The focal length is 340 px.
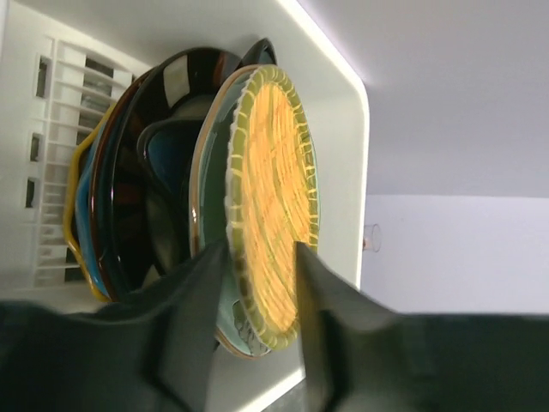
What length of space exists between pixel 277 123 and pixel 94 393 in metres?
0.171

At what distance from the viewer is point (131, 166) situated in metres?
0.186

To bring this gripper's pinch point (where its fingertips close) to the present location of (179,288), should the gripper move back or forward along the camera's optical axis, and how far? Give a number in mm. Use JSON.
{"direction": "back", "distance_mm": 60}

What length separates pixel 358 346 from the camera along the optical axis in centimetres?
4.6

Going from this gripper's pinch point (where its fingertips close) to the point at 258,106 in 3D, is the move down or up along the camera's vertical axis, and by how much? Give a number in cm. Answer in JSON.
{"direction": "up", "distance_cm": 7.0}

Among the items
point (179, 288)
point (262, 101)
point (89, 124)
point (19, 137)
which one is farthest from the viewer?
point (89, 124)

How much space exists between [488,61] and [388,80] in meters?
0.089

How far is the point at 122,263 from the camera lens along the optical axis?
0.183 metres

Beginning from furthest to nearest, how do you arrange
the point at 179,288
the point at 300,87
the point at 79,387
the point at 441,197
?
the point at 441,197
the point at 300,87
the point at 179,288
the point at 79,387

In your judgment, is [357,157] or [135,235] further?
[357,157]

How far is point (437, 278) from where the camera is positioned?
0.785 m

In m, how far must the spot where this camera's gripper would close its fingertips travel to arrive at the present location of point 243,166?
0.039

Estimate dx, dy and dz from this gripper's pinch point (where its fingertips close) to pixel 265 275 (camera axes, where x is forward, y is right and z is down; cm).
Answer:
(2.3, 0.2, 1.7)

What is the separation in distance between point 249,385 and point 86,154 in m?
0.187

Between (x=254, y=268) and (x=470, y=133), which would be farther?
(x=470, y=133)

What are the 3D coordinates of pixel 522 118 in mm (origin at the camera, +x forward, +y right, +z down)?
(386, 290, -104)

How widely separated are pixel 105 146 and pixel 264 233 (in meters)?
0.094

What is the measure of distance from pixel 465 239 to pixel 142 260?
76.8cm

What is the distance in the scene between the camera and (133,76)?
29.0 cm

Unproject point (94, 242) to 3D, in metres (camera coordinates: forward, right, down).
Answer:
(0.174, -0.093, 0.018)

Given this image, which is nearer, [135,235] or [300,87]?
[135,235]

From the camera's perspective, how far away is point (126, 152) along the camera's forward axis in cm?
18.0

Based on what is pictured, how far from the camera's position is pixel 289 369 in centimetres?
25.5

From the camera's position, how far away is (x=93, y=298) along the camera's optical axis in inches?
10.31

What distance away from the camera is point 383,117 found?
43.6cm

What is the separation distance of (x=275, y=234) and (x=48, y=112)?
183 millimetres

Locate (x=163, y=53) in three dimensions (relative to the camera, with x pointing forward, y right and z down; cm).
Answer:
(28.5, -9.4, -13.2)
